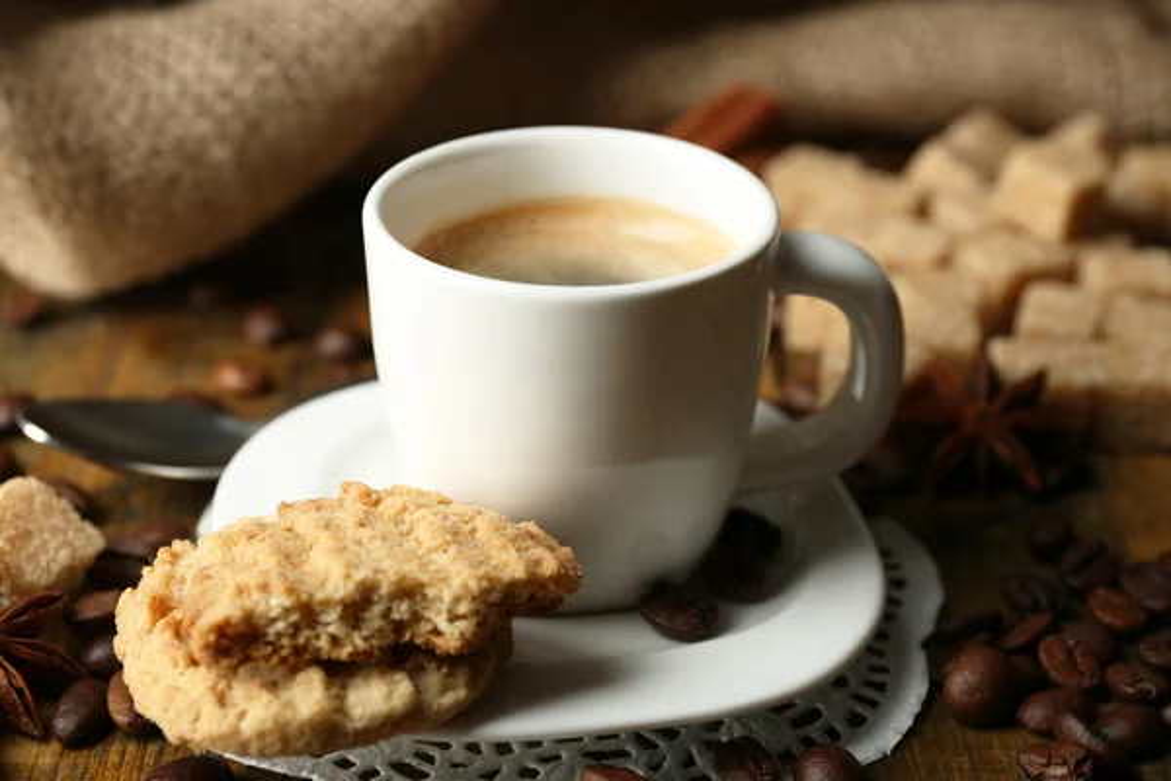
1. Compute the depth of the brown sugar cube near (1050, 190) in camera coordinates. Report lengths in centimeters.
47.5 centimeters, roughly.
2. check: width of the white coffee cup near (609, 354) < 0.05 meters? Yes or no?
No.
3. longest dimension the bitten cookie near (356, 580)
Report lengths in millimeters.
My estimate is 62 millimeters.
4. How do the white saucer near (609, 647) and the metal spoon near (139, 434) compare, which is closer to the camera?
Going with the white saucer.
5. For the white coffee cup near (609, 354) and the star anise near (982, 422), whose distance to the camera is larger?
The star anise, by depth.
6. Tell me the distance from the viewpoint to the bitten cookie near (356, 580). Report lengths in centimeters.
About 31.1 centimeters from the camera.
